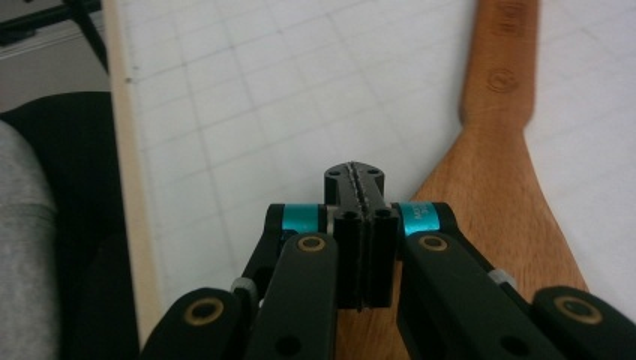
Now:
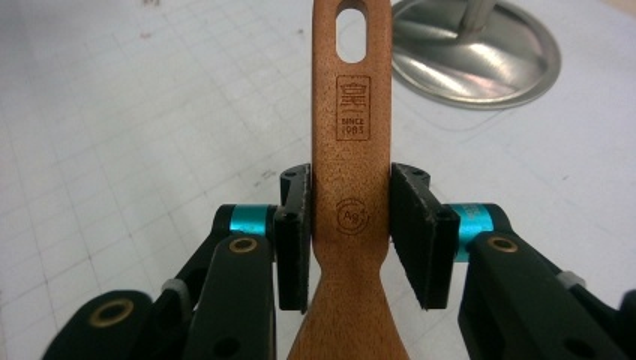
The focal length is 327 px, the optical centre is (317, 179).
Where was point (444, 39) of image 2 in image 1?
out of view
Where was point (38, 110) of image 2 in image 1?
out of view
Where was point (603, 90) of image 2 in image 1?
out of view
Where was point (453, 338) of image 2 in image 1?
out of view
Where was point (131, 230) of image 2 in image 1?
[281, 26]
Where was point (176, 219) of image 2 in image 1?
[337, 21]
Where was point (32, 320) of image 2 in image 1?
[170, 98]
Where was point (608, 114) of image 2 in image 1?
out of view
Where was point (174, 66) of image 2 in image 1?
out of view
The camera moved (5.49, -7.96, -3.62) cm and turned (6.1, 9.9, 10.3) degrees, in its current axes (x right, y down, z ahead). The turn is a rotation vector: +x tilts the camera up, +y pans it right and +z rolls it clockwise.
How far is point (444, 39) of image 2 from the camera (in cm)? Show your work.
In image 1: out of view, so can't triangulate
Depth by eye ≈ 26.3 cm
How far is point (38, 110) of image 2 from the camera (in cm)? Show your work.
In image 1: out of view, so can't triangulate
Depth by eye ≈ 24.3 cm
